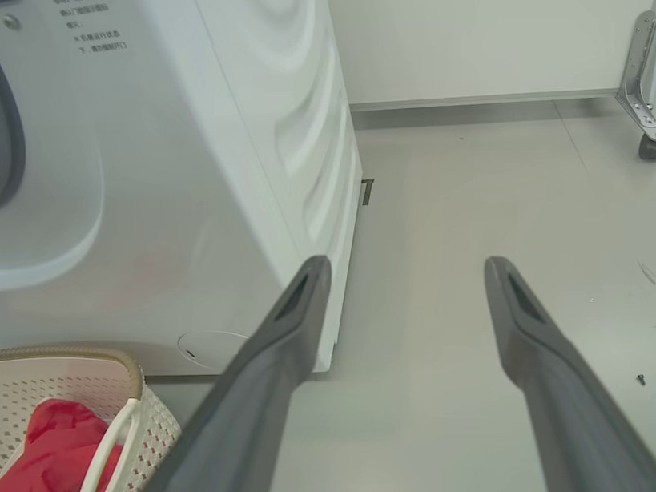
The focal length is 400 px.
- I need to know if the castor @ (652, 143) is closer than 98 cm to the camera. (Y/N)
- Y
- Taking depth into account, what's the distance between the small dark screw @ (640, 379) and the point at (295, 45)? No need to be exact. Reply in plain English.
- Approximately 59 cm.
- Which is farther away in this picture, the point at (244, 118) or the point at (295, 45)? Reply in plain English.
- The point at (295, 45) is further away.
